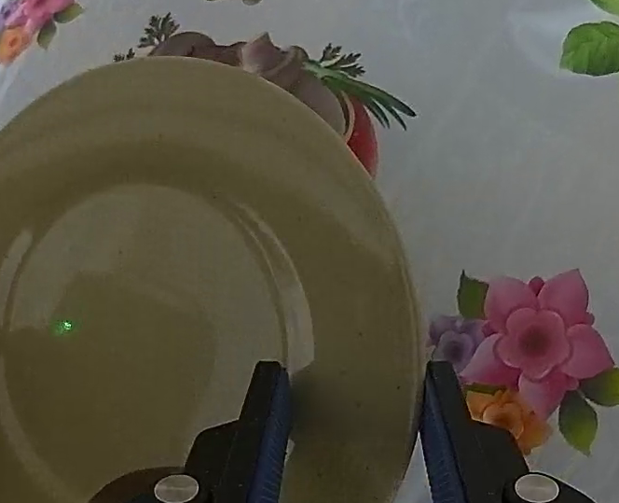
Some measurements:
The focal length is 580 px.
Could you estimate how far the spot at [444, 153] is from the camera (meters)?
0.165

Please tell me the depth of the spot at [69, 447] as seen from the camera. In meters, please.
0.142

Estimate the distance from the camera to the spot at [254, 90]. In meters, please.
0.134

